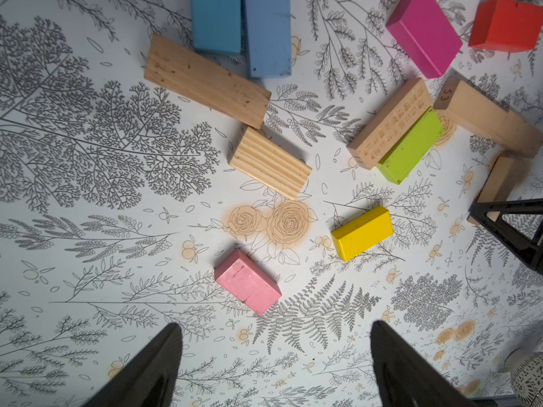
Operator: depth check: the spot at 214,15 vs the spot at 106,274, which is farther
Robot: The spot at 106,274
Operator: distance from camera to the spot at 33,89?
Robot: About 13.3 centimeters
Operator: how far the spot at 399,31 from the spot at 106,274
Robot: About 28.3 centimeters
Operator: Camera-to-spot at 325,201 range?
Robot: About 21.1 centimeters
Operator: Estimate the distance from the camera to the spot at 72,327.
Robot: About 18.6 centimeters
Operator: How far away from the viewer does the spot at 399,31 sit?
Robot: About 16.9 centimeters
